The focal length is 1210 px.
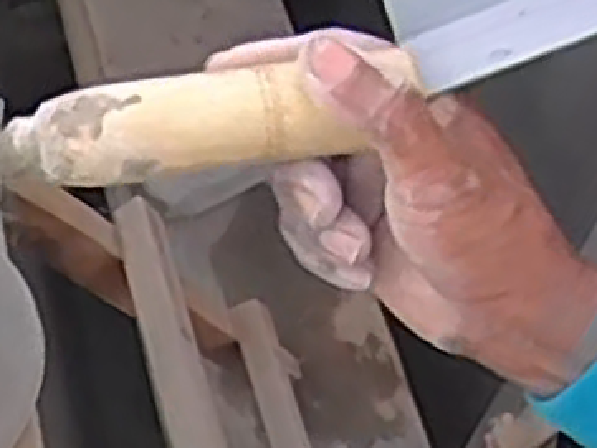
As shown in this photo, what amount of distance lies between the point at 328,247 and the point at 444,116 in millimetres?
59

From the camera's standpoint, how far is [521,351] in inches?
16.44

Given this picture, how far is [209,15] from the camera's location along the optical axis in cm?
210.3

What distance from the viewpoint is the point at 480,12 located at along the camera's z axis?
0.42 metres

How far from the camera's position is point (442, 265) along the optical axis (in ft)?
1.30

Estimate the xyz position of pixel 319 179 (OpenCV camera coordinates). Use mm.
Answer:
(7, -15, 405)

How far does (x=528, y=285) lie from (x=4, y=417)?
0.38m

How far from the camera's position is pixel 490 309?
0.41 m

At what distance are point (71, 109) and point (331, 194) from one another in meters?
0.09

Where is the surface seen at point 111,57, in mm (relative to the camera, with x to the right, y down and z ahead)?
(-314, -281, 2000)

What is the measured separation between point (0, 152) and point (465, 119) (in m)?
0.15

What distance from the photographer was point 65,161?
0.38 metres

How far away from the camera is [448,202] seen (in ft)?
1.26

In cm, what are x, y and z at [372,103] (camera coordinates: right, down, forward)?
(2.3, -3.8, 37.8)

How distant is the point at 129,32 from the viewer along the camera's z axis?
6.731 feet

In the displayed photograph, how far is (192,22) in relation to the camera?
2097mm

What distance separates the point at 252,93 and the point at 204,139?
22 mm
